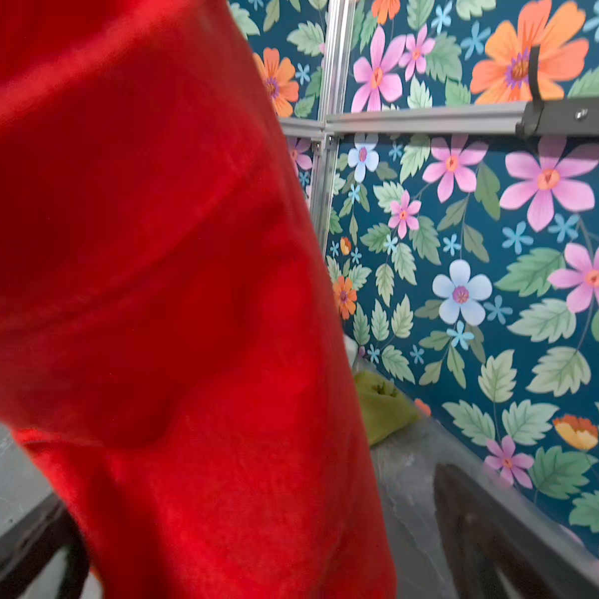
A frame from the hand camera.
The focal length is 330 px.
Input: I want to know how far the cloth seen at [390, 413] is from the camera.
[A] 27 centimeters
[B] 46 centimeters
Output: [B] 46 centimeters
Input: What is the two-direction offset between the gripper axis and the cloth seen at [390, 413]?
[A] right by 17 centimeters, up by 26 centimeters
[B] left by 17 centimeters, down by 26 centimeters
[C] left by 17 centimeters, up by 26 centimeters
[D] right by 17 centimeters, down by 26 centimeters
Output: [D] right by 17 centimeters, down by 26 centimeters
